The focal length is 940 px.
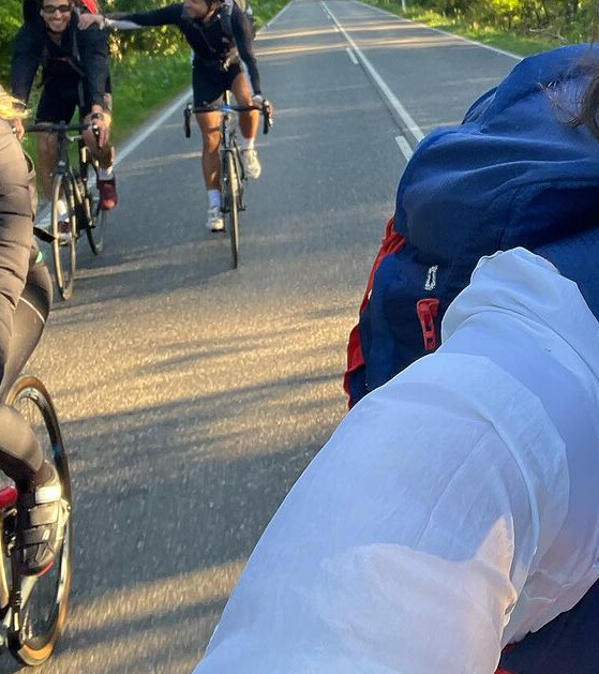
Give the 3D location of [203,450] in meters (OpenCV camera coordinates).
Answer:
(-0.42, 0.50, 4.54)

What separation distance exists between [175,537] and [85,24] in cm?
451

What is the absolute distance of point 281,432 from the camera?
462cm

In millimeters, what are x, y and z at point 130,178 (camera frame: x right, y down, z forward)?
(-1936, -1847, 11088)

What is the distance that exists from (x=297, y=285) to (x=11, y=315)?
4314 millimetres

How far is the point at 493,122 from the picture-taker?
161cm

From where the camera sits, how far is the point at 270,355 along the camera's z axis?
5.64m

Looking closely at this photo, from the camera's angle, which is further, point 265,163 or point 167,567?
point 265,163

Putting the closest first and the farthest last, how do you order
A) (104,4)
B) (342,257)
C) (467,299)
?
(467,299) → (342,257) → (104,4)

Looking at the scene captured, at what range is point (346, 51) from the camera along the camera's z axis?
28925mm

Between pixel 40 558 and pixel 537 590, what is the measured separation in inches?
89.6

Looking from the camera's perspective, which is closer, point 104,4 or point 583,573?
point 583,573

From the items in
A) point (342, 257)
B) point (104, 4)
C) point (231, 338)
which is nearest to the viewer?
point (231, 338)

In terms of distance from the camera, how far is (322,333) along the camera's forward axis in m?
5.89

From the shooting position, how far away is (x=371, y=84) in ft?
63.1

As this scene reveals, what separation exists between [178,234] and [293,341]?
10.3 ft

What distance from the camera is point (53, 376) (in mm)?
5615

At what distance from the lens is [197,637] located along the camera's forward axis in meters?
3.25

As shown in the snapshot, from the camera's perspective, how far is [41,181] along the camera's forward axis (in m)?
7.31

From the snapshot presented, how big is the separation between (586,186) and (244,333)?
4797mm

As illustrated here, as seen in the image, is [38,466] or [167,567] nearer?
[38,466]

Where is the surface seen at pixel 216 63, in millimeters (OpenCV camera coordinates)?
(-708, -2313, 7910)

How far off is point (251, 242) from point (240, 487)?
4315mm
